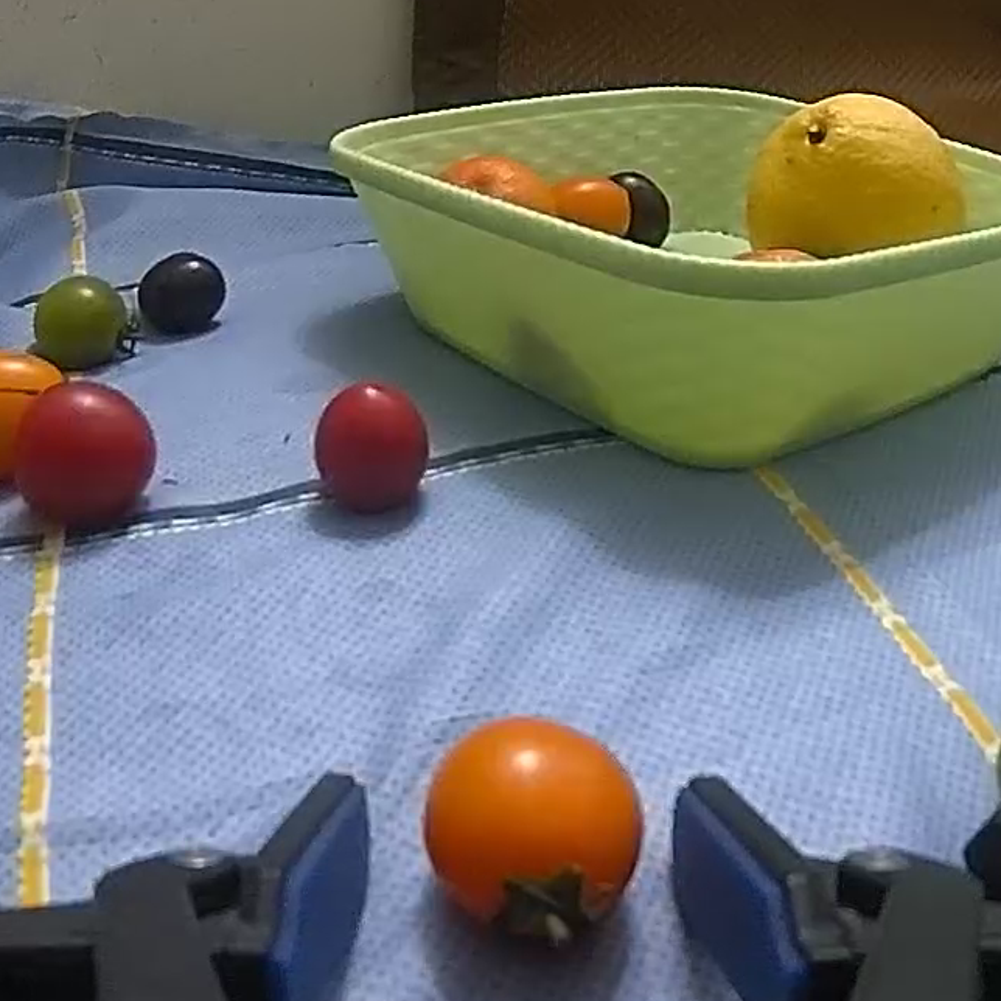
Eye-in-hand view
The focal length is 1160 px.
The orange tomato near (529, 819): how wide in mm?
About 27 millimeters.
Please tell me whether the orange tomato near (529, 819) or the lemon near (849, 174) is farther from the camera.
The lemon.
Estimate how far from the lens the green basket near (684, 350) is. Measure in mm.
About 229 millimeters.
